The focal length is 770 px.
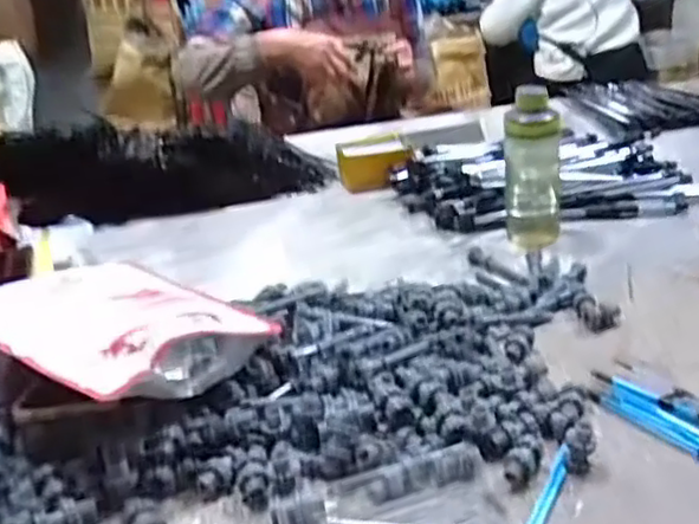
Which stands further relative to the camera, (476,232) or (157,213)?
(157,213)

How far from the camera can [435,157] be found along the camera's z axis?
1.078m

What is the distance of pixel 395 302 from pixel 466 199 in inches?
10.36

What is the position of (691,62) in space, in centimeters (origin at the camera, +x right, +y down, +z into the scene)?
(103.7, -61.1, 218.7)

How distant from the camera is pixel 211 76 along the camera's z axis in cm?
145.5

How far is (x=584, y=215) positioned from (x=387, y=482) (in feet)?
1.685

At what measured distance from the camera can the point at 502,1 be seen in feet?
6.919

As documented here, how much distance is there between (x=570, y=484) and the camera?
1.835 feet

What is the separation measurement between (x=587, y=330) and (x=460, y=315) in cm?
12.7

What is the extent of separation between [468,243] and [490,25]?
4.519ft

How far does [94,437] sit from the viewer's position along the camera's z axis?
640 mm

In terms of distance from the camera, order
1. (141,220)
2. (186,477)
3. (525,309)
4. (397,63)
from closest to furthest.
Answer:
1. (186,477)
2. (525,309)
3. (141,220)
4. (397,63)

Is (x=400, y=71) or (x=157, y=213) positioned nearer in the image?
(x=157, y=213)

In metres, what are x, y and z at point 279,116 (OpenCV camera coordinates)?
(-0.134, -0.301, 1.645)

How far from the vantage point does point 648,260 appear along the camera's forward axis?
0.848 metres

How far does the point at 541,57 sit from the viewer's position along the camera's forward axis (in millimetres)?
2058

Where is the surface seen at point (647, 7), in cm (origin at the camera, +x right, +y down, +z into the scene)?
(97.3, -83.7, 237.5)

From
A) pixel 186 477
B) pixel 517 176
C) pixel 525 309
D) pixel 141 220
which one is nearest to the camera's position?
pixel 186 477

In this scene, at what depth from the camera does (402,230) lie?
99.9cm

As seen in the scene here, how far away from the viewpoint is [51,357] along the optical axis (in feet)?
2.047

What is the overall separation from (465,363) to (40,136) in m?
0.705

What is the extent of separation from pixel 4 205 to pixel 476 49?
1475 mm
